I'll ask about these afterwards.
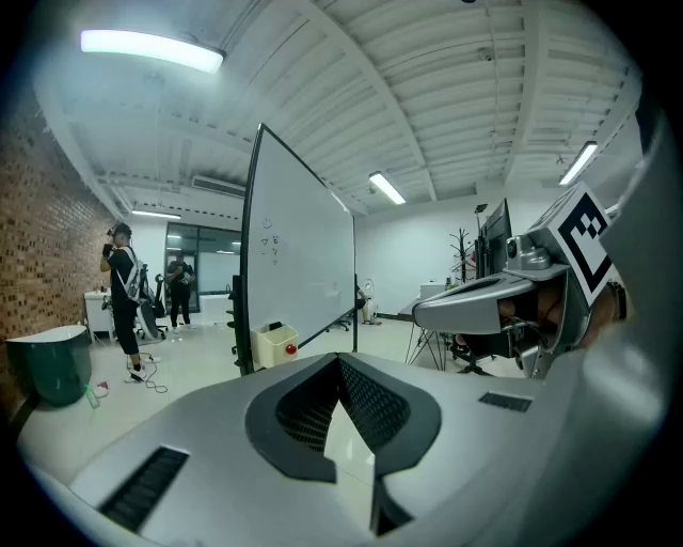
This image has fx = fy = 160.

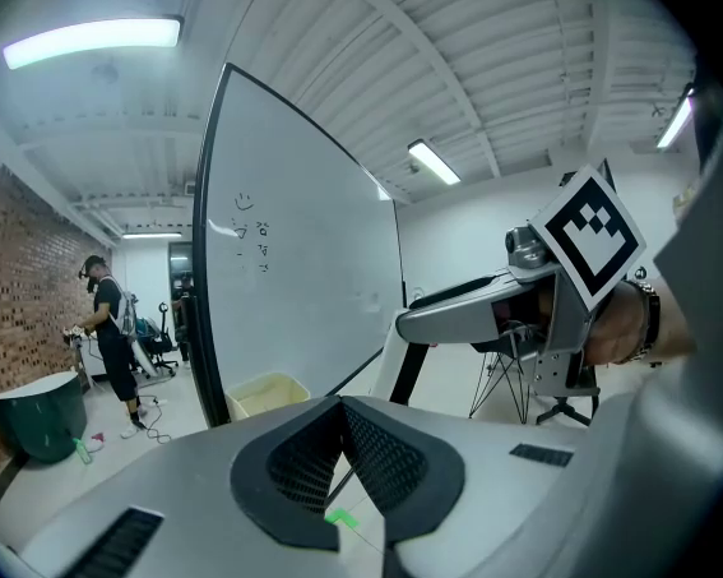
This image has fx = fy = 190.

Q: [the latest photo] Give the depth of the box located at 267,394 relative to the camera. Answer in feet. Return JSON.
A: {"result_ft": 0.9}
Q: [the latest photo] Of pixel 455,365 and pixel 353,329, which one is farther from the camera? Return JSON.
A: {"result": "pixel 455,365"}
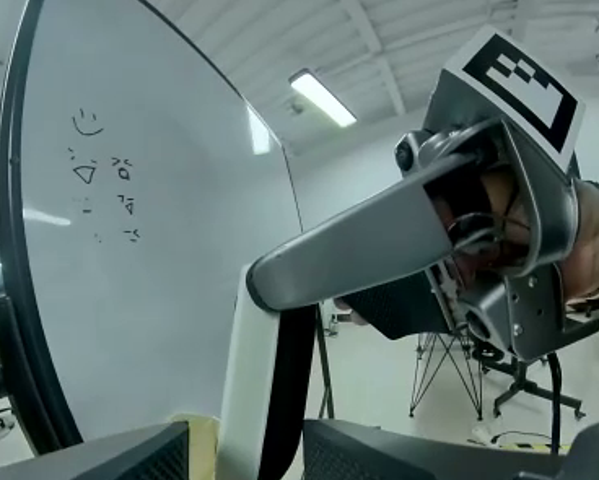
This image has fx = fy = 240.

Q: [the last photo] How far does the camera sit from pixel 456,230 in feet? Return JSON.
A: {"result_ft": 0.4}
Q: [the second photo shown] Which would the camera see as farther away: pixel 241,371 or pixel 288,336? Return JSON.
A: {"result": "pixel 288,336"}
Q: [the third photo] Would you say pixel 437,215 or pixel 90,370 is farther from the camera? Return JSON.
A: {"result": "pixel 90,370"}
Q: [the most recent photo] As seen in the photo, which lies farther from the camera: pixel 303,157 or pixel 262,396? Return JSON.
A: {"result": "pixel 303,157"}
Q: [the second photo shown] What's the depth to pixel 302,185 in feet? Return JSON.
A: {"result_ft": 1.6}
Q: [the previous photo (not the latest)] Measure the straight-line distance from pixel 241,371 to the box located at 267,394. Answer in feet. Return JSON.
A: {"result_ft": 0.2}
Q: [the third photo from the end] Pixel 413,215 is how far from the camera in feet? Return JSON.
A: {"result_ft": 12.0}
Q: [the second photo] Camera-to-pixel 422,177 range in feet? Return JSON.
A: {"result_ft": 10.5}
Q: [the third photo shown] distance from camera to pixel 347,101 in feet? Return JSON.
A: {"result_ft": 10.5}
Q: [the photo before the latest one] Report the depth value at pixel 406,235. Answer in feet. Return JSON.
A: {"result_ft": 13.0}
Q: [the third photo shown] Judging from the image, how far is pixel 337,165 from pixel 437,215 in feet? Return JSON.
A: {"result_ft": 13.0}
